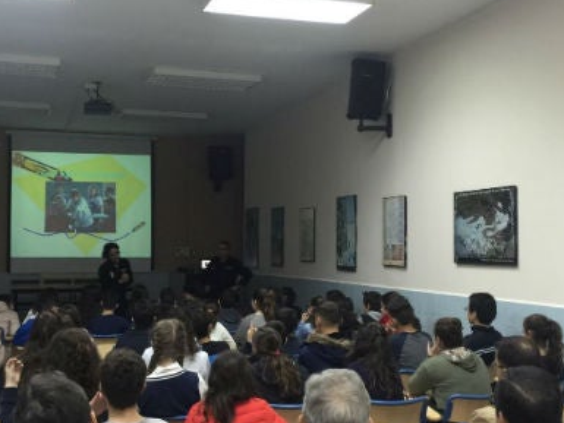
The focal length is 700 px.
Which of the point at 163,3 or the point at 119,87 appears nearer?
the point at 163,3

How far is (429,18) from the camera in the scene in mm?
6197

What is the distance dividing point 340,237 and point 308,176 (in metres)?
1.34

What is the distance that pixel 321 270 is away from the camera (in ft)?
29.5

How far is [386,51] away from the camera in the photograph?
7275 millimetres

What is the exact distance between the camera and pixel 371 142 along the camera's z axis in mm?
7815

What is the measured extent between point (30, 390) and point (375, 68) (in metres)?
5.97

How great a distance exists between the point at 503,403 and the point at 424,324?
4.68 m

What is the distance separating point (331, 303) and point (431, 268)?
204 cm

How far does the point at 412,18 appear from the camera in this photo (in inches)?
243

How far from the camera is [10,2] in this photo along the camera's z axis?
5.70 metres

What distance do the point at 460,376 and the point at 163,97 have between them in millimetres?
6489

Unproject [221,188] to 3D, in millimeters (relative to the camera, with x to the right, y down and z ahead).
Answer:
(-1086, -422, 12616)

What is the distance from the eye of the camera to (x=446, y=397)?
12.8 ft

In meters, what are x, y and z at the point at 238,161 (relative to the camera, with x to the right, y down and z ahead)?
(-0.79, -0.90, 12.61)

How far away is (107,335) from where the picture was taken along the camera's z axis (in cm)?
621

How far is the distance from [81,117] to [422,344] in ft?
24.5

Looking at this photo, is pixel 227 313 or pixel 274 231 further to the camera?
pixel 274 231

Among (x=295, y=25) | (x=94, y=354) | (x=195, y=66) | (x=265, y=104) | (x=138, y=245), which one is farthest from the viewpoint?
(x=138, y=245)

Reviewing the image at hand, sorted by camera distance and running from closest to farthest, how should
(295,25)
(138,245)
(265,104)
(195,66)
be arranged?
(295,25)
(195,66)
(265,104)
(138,245)

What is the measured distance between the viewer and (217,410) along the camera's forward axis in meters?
2.87

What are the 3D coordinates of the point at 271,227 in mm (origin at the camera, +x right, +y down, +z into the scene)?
(-160, 250, 10794)

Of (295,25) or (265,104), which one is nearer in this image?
(295,25)
